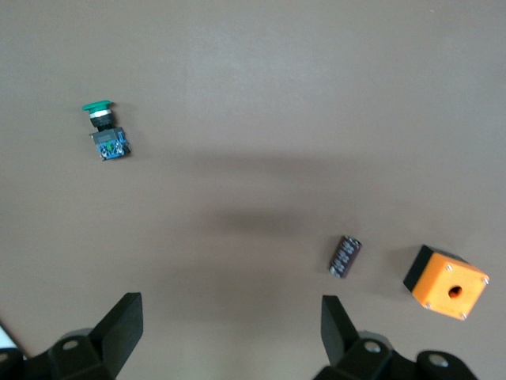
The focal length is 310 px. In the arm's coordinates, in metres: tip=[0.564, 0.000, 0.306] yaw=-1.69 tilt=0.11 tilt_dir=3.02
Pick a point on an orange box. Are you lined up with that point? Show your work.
Orange box: pixel (446, 283)
Going straight down, the gripper lands at: (245, 184)
Gap right in the image: about 0.294 m
Gap up in the image: about -0.141 m
Image right, in the arm's axes = (cos(yaw), sin(yaw)) = (cos(-1.69), sin(-1.69)) = (-0.119, -0.993)
Image up, in the arm's axes = (-sin(yaw), cos(yaw)) = (0.993, -0.119)
Move = gap right * image right + gap up * image up = 0.294 * (-0.119, -0.993) + (-0.141) * (0.993, -0.119) = (-0.175, -0.275) m
Target = tip + move = (0.564, 0.000) + (-0.175, -0.275) = (0.389, -0.275) m
Length of the move = sqrt((-0.175)^2 + (-0.275)^2) = 0.326 m
Lined up (within 0.02 m)? 0.326 >= 0.02, so no
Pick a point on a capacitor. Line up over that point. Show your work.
Capacitor: pixel (345, 256)
Going straight down, the gripper lands at: (245, 184)
Gap right in the image: about 0.153 m
Gap up in the image: about -0.112 m
Image right, in the arm's axes = (cos(yaw), sin(yaw)) = (cos(-1.69), sin(-1.69)) = (-0.119, -0.993)
Image up, in the arm's axes = (-sin(yaw), cos(yaw)) = (0.993, -0.119)
Move = gap right * image right + gap up * image up = 0.153 * (-0.119, -0.993) + (-0.112) * (0.993, -0.119) = (-0.129, -0.139) m
Target = tip + move = (0.564, 0.000) + (-0.129, -0.139) = (0.435, -0.139) m
Length of the move = sqrt((-0.129)^2 + (-0.139)^2) = 0.190 m
Lined up before the move (within 0.02 m)? 0.190 >= 0.02, so no
